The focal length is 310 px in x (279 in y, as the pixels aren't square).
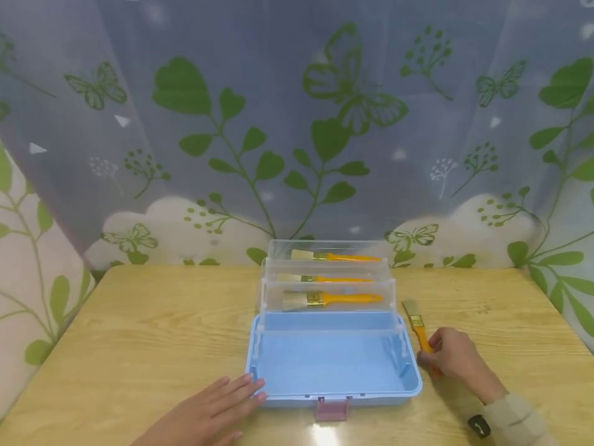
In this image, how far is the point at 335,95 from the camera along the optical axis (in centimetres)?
46.1

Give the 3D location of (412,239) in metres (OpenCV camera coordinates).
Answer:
(0.256, 0.041, 0.675)

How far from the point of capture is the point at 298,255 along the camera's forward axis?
612 millimetres

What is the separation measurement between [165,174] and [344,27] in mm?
387

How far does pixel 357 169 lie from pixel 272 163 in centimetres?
15.1

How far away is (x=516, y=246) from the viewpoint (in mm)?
692

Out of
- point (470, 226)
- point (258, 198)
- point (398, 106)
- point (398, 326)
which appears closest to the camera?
point (398, 106)

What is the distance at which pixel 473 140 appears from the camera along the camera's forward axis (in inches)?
20.89

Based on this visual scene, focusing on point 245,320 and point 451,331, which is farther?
point 245,320

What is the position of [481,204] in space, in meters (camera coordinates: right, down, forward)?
(0.380, -0.042, 0.619)

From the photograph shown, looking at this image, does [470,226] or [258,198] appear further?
[470,226]

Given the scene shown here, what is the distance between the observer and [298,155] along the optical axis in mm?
542

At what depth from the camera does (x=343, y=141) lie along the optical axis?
1.700ft

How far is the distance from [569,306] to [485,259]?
0.595 feet

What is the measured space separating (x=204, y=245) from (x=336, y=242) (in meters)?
0.288

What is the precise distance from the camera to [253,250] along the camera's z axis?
706mm

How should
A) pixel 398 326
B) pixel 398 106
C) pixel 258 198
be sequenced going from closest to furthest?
pixel 398 106 → pixel 398 326 → pixel 258 198

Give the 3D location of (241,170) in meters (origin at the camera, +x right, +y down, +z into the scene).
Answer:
(-0.095, -0.102, 0.550)

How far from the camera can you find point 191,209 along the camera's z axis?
62.3 cm

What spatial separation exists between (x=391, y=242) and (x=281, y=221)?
0.249 m

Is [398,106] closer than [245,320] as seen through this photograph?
Yes

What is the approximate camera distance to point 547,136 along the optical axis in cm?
52.5

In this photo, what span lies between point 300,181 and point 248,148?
0.113m
